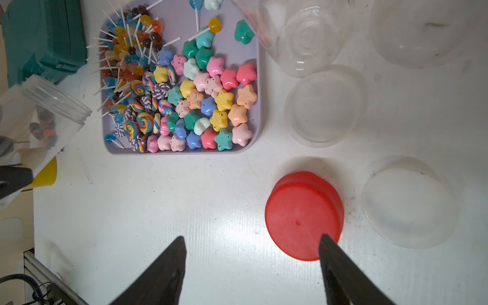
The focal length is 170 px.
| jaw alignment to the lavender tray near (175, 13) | 10.5 cm left / 14.0 cm up. |
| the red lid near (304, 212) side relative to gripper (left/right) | Right. |
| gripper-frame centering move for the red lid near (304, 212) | 4.7 cm right / 2.2 cm down. |
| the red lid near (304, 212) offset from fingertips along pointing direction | 4.6 cm. |
